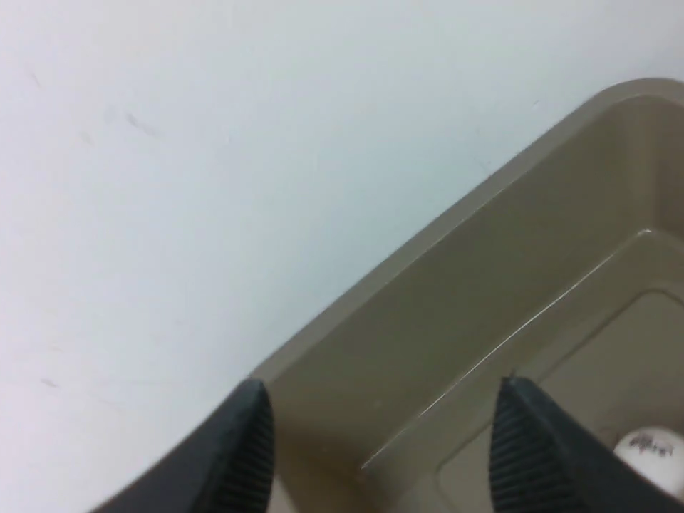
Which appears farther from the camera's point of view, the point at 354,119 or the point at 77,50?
the point at 354,119

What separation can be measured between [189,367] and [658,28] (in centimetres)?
30.9

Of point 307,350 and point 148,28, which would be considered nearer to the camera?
point 148,28

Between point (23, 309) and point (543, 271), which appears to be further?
point (543, 271)

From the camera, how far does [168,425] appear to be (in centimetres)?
32.9

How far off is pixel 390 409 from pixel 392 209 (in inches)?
4.59

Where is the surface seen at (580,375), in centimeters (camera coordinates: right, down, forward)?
(14.1, 7.0, 37.4)

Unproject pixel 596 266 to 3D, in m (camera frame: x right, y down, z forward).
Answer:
(0.157, 0.006, 0.392)

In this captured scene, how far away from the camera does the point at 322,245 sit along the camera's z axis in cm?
31.8

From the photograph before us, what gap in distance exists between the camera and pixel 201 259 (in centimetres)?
29.0

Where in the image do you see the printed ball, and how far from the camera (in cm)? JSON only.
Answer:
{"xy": [661, 463], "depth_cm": 29.1}

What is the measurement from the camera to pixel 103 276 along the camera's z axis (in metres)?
0.271

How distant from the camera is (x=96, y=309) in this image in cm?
27.8

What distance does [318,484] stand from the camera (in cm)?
33.0

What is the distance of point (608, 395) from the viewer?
35.9cm

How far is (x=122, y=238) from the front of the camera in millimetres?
267

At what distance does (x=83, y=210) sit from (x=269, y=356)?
12.5 centimetres

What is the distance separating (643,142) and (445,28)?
0.149 meters
